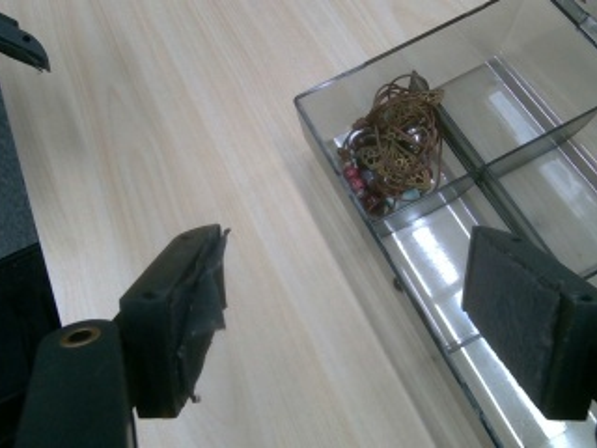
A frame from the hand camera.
Q: Please identify which of pixel (433, 394) and pixel (90, 338) is nearest the camera.
A: pixel (90, 338)
Q: distance from camera to pixel (517, 159)? Roughly is fine.
A: 18 centimeters
Q: What's the spatial distance between pixel (372, 34) and pixel (517, 159)? Roughly is fine.
A: 11 centimeters
Q: I'm checking: pixel (461, 133) further than 30 centimeters from the camera? Yes or no?
A: no
